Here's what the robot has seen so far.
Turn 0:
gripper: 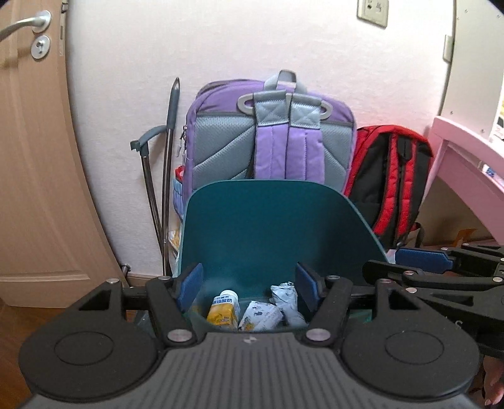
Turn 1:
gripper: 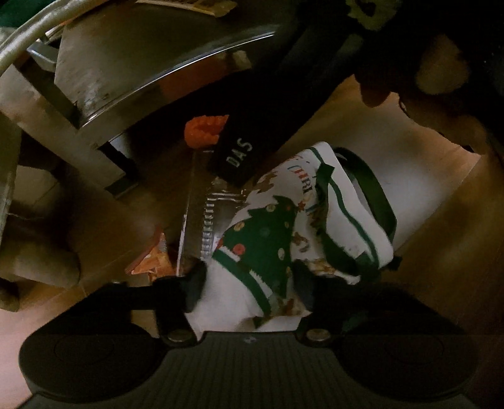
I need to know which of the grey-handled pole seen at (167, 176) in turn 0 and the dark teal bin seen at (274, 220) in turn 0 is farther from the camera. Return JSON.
{"answer": "grey-handled pole"}

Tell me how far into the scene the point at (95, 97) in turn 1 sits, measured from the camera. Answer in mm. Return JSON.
{"answer_mm": 127}

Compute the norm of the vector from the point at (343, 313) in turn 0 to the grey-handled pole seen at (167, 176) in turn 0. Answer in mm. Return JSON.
{"answer_mm": 535}

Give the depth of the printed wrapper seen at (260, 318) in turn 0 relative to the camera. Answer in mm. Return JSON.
{"answer_mm": 394}

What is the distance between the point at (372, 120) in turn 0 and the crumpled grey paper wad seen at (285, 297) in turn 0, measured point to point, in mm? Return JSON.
{"answer_mm": 482}

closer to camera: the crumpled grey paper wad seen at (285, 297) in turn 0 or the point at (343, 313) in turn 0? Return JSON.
{"answer": "point at (343, 313) in turn 0"}

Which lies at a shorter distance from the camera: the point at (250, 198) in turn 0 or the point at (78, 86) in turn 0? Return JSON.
{"answer": "point at (250, 198) in turn 0"}

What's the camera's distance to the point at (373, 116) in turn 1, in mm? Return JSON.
{"answer_mm": 252}

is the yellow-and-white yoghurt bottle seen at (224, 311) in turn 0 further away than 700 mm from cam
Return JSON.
{"answer": false}

